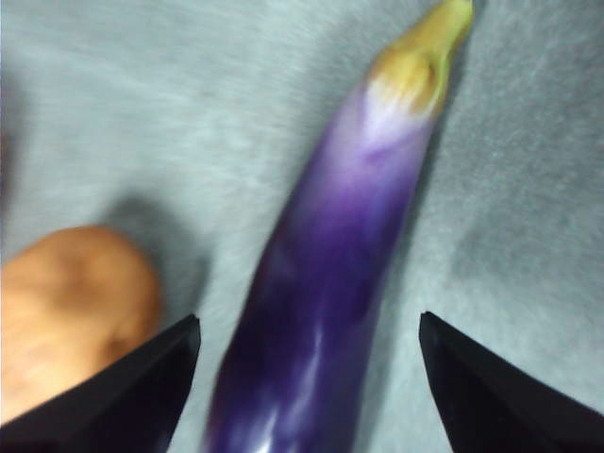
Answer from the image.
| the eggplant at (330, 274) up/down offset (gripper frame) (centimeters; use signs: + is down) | -2 |
